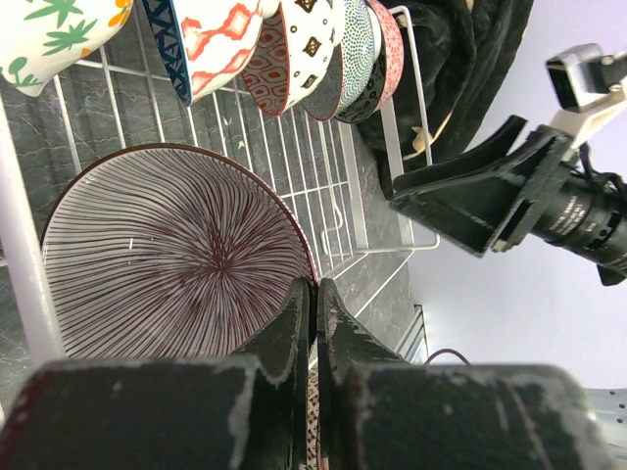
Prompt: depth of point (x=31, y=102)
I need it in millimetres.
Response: 197

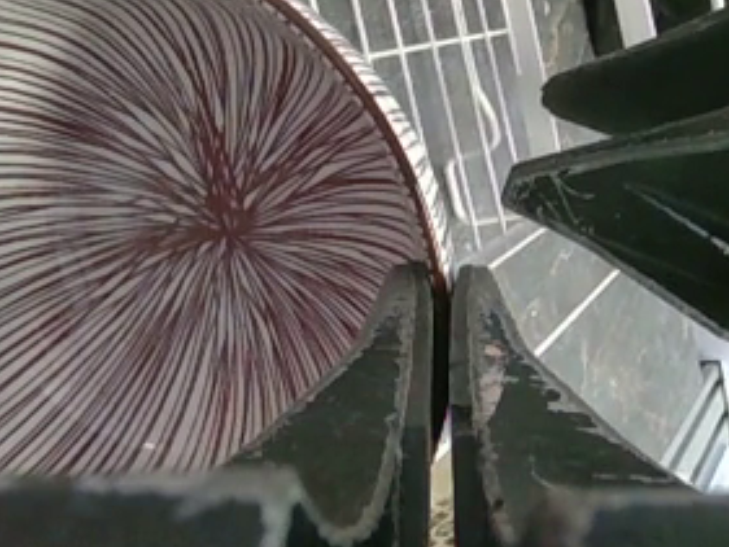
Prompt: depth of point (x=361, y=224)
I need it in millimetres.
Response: 163

